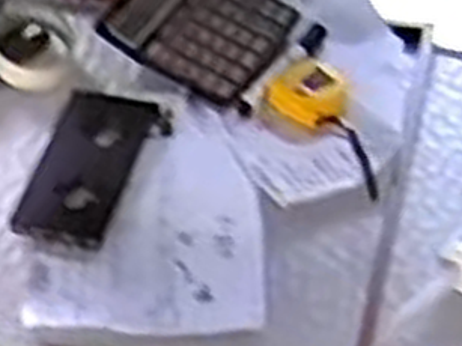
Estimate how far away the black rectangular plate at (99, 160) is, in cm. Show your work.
Edges: (127, 97), (55, 241)
Physical size ≈ 15.4 cm
Size in pixels = √((127 - 55)² + (241 - 97)²) = 161 px
Focal length ≈ 1190 px
Depth = focal length · physical size / size in pixels = 1190 · 15.4 / 161 = 113.8 cm
